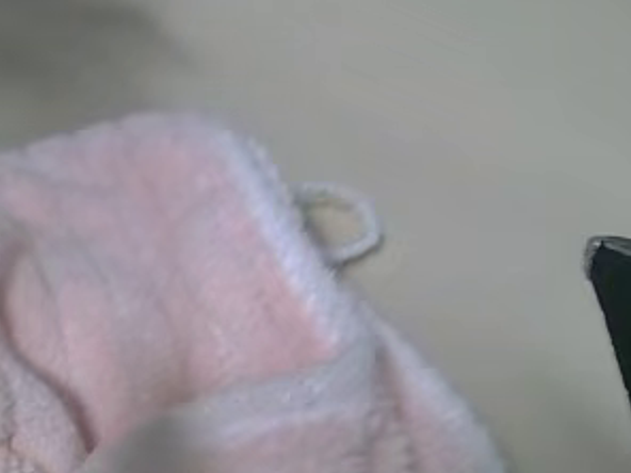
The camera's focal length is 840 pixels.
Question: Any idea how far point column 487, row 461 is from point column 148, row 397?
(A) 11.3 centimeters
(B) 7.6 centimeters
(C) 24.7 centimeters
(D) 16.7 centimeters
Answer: B

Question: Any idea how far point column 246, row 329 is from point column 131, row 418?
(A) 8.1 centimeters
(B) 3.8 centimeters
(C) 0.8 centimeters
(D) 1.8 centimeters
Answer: B

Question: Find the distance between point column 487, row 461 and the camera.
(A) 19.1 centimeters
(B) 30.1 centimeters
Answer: A

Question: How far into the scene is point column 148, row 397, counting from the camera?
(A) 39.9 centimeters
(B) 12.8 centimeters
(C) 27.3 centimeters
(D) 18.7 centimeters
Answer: D

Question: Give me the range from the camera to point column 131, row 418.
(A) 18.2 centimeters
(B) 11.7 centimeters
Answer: A

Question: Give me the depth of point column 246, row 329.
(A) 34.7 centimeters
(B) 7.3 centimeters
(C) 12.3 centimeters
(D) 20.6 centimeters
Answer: D

